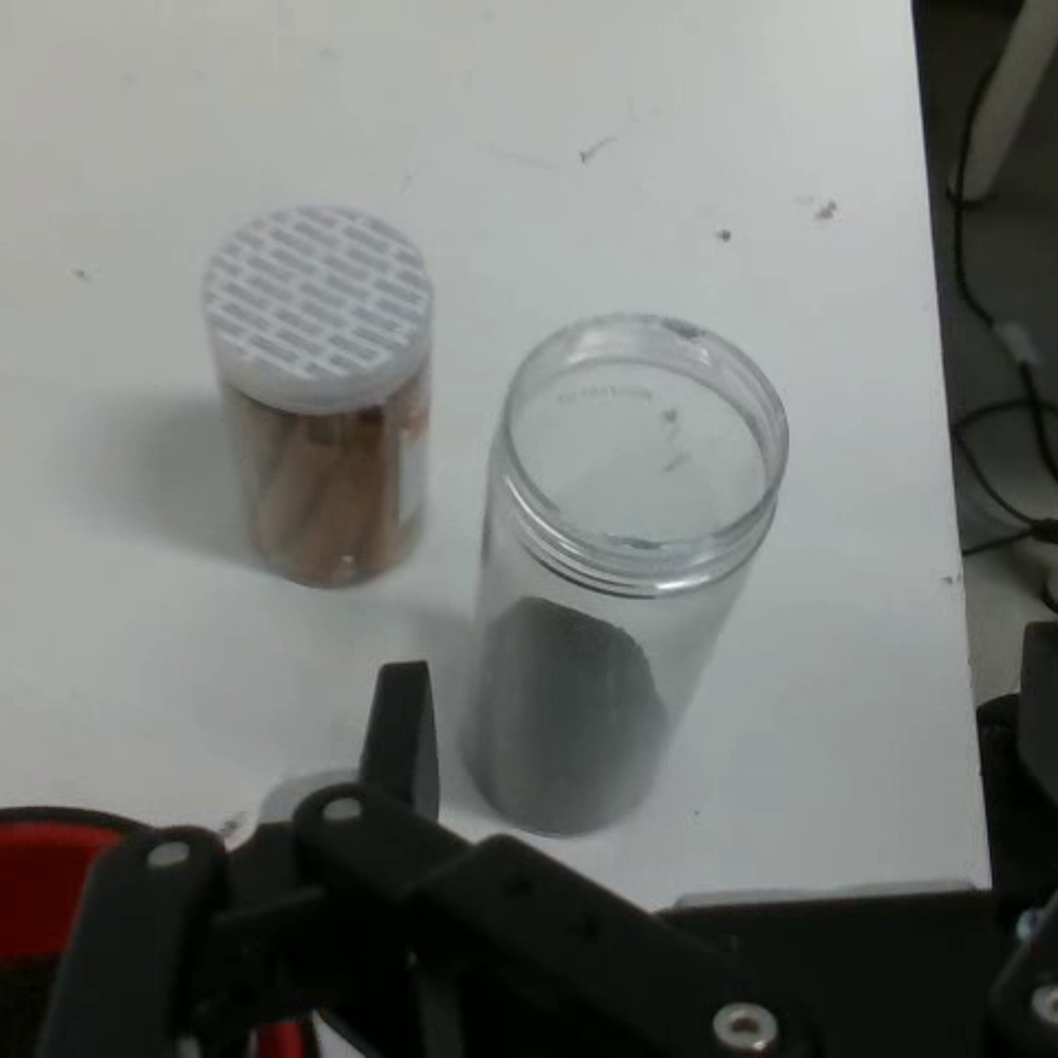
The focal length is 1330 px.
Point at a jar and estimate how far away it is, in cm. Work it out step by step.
Position in the image: (635, 463)
Opposite edges: (484, 544), (730, 606)
Size in the image = √((730 - 484)² + (606 - 544)²) = 254 px
Actual size ≈ 5.9 cm
Depth = focal length × actual size / size in the image = 1330 × 5.9 / 254 = 30.9 cm
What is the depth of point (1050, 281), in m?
1.276
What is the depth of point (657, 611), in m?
0.296
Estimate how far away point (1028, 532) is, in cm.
112.4
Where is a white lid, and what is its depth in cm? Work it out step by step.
Position in the image: (318, 296)
Opposite edges: (206, 310), (430, 310)
Size in the image = 430 - 206 = 224 px
Actual size ≈ 6.1 cm
Depth = focal length × actual size / size in the image = 1330 × 6.1 / 224 = 36.2 cm
